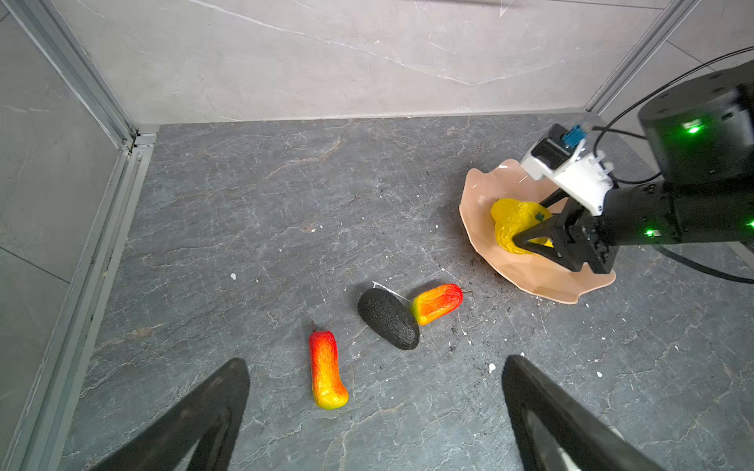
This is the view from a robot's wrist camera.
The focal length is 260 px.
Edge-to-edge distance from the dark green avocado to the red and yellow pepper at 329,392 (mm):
42
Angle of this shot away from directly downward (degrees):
33
